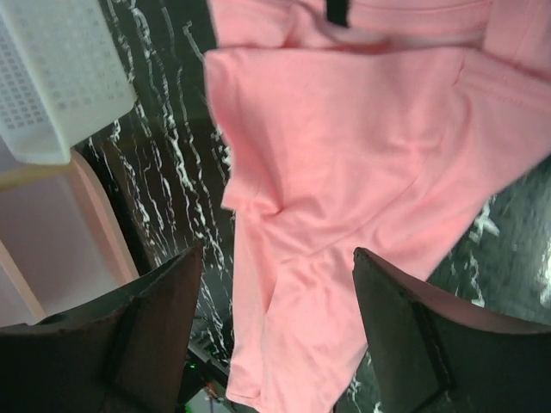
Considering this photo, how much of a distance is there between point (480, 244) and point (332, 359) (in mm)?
202

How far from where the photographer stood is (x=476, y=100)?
157 millimetres

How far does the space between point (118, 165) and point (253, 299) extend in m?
0.32

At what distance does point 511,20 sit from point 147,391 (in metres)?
0.19

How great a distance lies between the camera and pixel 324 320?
0.32 meters

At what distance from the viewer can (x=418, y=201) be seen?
20.3 cm

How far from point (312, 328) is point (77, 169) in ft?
1.70

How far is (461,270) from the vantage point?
0.21 metres

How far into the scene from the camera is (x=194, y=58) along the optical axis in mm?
300

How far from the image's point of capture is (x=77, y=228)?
752 mm

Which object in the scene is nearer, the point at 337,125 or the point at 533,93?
the point at 533,93

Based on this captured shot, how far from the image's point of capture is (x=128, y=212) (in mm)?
604

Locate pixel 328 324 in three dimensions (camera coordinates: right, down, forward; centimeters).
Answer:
(4.6, 10.8, 31.6)

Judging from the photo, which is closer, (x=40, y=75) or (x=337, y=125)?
(x=337, y=125)

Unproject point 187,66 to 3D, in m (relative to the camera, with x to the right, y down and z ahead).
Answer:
(-0.085, -0.133, 0.311)

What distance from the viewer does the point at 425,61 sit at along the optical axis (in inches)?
6.58

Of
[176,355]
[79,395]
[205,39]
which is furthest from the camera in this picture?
[205,39]

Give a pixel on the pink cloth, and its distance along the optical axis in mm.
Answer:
(362, 146), 210 mm
